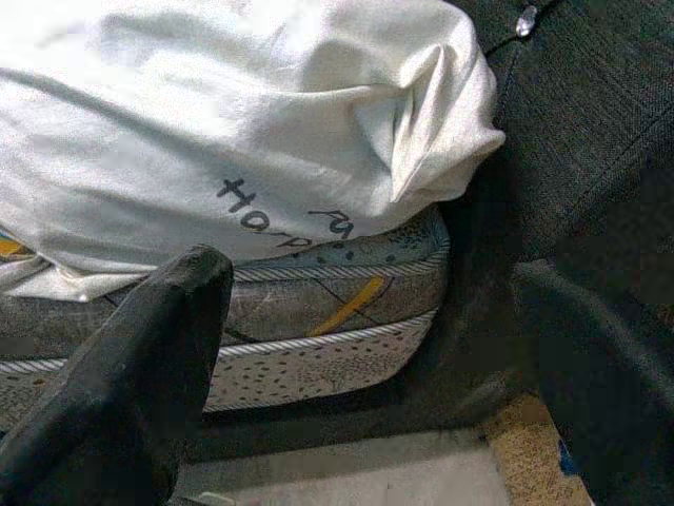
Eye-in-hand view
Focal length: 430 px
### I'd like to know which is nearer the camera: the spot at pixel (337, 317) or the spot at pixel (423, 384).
The spot at pixel (337, 317).

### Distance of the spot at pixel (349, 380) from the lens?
Approximately 0.423 m.

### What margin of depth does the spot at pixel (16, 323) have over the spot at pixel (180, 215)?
Approximately 0.037 m.

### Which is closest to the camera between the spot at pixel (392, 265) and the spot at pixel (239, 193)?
The spot at pixel (239, 193).

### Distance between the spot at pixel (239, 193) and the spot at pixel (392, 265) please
Approximately 0.135 m.

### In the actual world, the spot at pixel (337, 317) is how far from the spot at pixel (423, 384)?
Approximately 0.178 m.

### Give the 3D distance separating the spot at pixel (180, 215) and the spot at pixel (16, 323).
Approximately 0.139 m.

